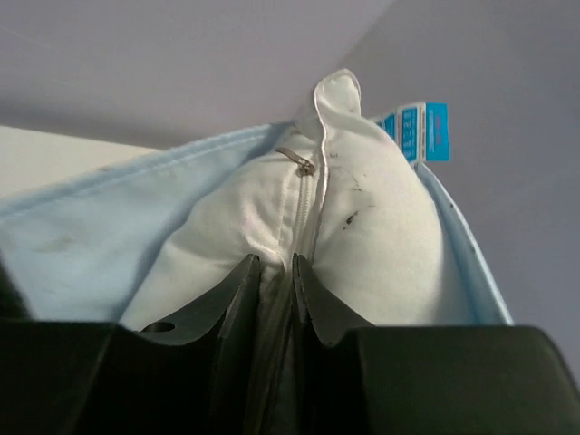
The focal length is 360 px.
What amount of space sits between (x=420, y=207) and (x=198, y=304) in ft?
0.379

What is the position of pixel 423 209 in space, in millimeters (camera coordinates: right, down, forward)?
(62, -6, 165)

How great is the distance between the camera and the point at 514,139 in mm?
460

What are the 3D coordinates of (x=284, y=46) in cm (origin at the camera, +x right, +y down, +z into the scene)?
(-1.1, -30.6, 61.3)

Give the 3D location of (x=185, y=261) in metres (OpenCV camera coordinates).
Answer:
(-0.045, 0.016, 0.152)

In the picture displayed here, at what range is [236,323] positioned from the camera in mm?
82

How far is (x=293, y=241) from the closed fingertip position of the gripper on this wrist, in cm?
1.2

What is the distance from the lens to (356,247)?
0.150 m

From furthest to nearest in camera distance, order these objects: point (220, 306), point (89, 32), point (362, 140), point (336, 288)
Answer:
point (89, 32) → point (362, 140) → point (336, 288) → point (220, 306)

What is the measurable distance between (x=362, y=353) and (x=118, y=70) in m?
0.641

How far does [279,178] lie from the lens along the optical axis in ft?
0.531

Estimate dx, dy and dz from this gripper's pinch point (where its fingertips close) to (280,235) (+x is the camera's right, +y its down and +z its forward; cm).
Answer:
(0.2, -1.1, 0.3)

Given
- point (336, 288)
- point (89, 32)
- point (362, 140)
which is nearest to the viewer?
point (336, 288)

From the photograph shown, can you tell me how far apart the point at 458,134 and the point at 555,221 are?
175 mm

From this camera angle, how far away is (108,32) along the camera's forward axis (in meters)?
0.497

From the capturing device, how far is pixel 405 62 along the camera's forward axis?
0.587 meters

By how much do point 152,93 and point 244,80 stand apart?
163 millimetres

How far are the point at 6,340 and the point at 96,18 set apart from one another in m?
0.580

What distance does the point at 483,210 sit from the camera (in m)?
0.488

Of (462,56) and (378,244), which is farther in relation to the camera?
(462,56)

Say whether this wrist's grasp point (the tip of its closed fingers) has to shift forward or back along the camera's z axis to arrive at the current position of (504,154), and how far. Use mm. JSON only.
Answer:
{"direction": "forward", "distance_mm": 320}

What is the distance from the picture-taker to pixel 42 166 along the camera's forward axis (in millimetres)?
523

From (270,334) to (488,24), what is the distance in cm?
55.7

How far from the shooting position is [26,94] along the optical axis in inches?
21.17

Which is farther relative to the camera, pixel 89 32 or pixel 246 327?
pixel 89 32

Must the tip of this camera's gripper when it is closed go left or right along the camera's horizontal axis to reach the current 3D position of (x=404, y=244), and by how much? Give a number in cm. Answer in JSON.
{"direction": "right", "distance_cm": 5.6}
